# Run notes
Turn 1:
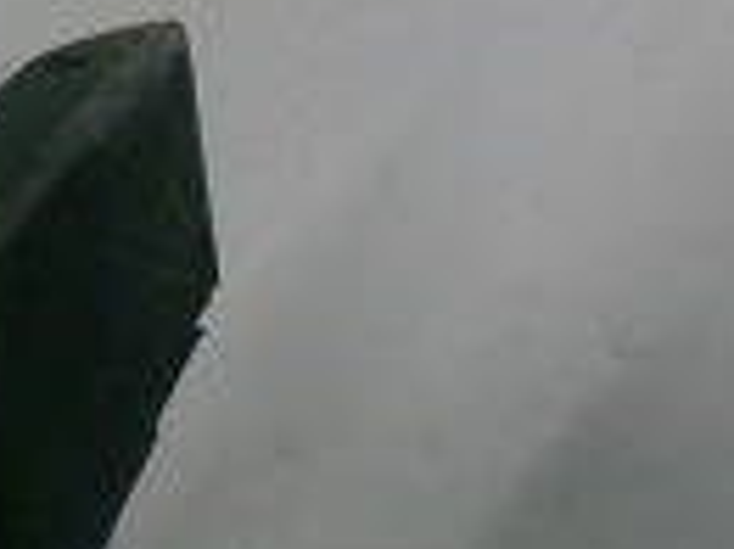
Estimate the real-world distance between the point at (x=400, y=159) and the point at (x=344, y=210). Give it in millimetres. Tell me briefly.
roughly 9 mm
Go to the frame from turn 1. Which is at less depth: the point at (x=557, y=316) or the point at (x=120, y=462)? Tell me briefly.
I'd say the point at (x=120, y=462).
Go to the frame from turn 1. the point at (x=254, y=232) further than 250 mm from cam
nope
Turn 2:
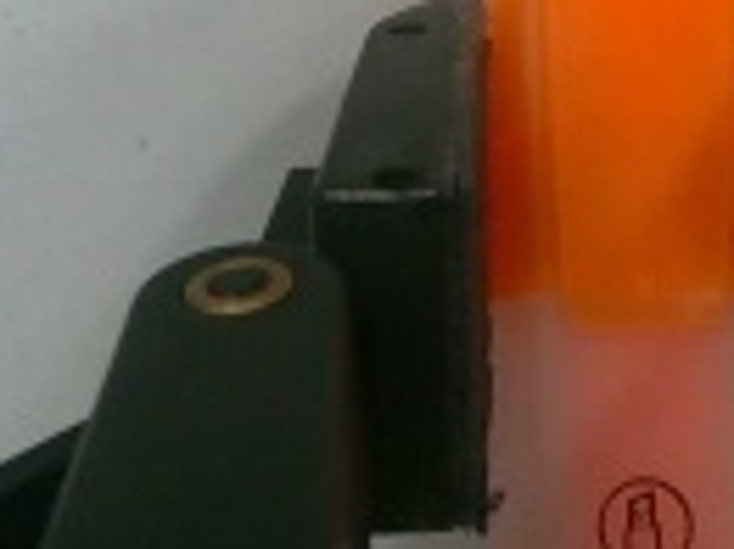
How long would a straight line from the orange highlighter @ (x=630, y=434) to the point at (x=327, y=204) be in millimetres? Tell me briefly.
28 mm
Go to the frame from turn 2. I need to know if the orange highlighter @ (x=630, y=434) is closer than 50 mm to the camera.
nope
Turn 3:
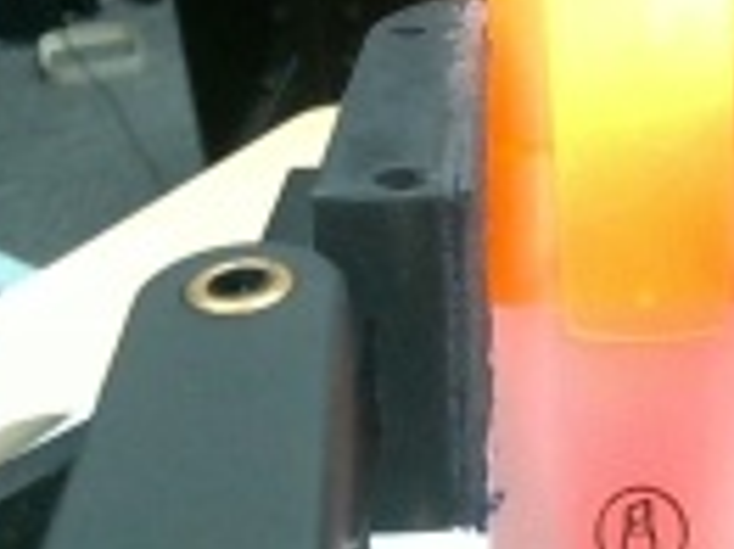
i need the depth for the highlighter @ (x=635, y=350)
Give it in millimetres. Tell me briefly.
102 mm.
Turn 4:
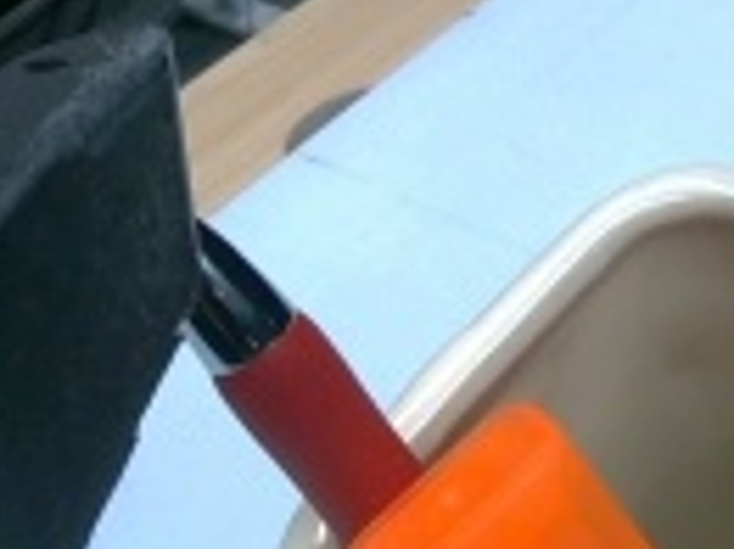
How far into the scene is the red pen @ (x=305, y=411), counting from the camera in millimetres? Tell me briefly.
Roughly 117 mm.
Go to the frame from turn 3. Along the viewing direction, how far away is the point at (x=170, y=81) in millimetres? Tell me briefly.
Around 2137 mm.
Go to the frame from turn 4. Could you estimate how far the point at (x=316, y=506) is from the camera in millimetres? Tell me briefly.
Depth: 122 mm.
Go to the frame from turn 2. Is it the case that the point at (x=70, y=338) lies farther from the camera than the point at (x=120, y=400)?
yep
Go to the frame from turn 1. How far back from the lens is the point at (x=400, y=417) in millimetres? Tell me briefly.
About 133 mm from the camera.
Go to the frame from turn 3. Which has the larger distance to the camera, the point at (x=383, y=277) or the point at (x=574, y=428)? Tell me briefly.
The point at (x=574, y=428), by depth.
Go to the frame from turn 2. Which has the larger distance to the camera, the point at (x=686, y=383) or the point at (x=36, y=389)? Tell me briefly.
The farther one is the point at (x=36, y=389).
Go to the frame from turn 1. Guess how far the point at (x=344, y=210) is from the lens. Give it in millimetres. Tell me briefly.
The camera is 148 mm from the point at (x=344, y=210).
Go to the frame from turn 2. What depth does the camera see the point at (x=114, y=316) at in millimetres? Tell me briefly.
Somewhere near 113 mm.
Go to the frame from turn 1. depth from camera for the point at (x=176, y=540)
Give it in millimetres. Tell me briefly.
Looks like 137 mm.
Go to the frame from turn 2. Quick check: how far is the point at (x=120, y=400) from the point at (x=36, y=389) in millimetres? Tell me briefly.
Approximately 48 mm.
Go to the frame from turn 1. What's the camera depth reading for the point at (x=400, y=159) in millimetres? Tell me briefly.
About 148 mm.
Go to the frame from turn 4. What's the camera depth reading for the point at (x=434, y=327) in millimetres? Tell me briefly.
301 mm.
